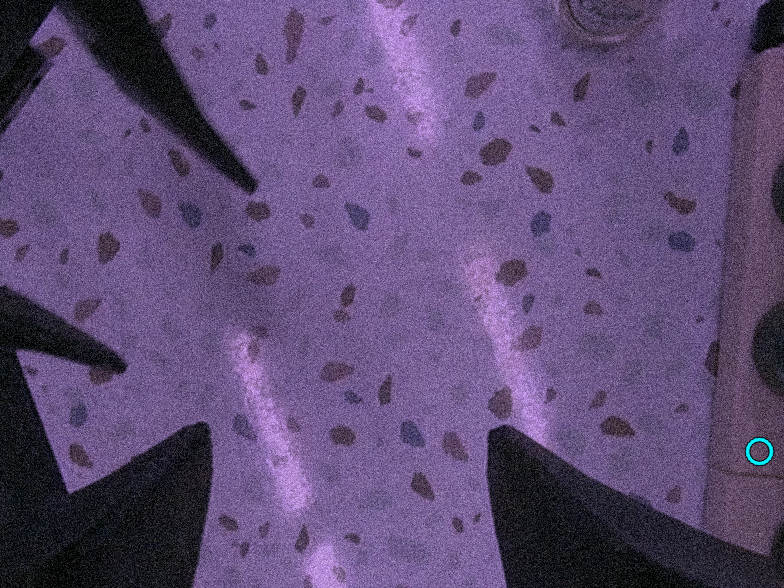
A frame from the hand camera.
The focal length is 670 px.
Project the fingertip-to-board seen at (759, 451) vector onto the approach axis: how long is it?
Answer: The board seen at (759, 451) is 11.1 cm ahead.
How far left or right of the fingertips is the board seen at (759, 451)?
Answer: Maybe 22.4 cm right.
